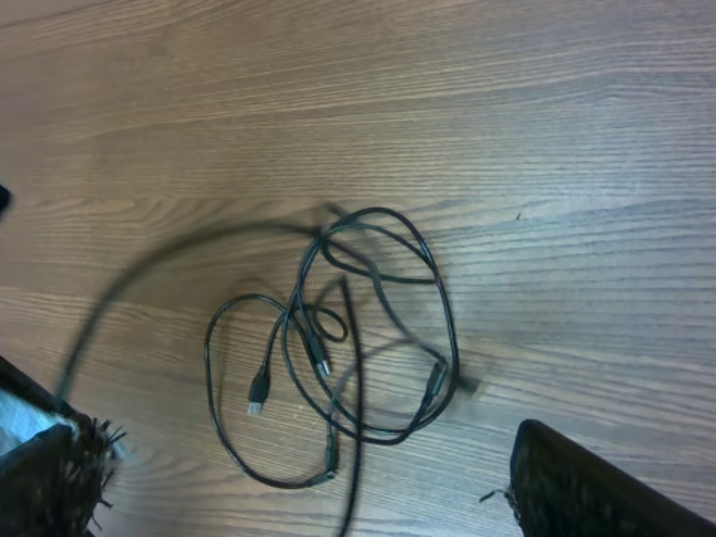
When pixel (470, 248) and pixel (48, 236) are compared by distance to the camera, the closer is pixel (470, 248).
From where the picture was taken, pixel (695, 470) is about 370 mm away.
Of pixel (490, 200) and pixel (657, 497), the lower depth value goes to pixel (657, 497).
Pixel (700, 378) sits 372 mm from the camera.
The camera sees pixel (633, 73) at a depth of 395 mm.
distance from pixel (700, 378) to pixel (48, 236) is roughly 701 mm
